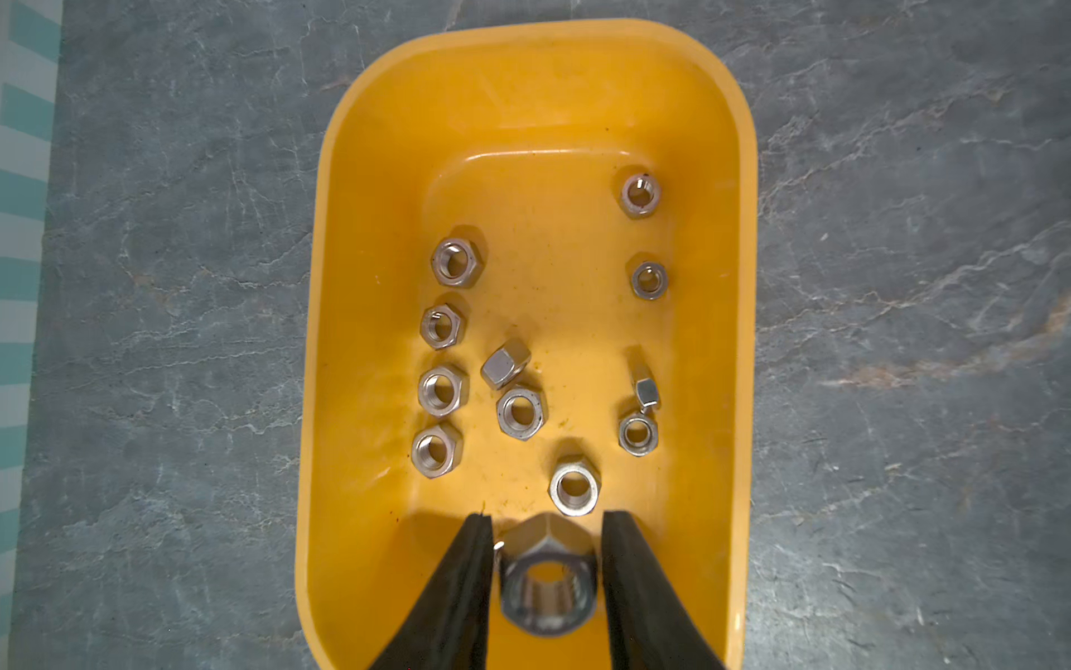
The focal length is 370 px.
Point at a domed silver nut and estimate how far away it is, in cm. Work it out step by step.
Position in the image: (437, 443)
Endpoints: (412, 461), (462, 440)
Size in pixels = sqrt((462 - 412)**2 + (461 - 440)**2) = 54 px
Real size ~ 2.9 cm
Depth = focal length * real size / size in pixels = 370 * 2.9 / 54 = 19.9 cm
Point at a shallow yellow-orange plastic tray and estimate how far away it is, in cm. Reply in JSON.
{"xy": [492, 131], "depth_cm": 19.1}
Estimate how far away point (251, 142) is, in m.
0.234
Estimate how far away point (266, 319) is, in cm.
22.8
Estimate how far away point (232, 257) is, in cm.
23.3
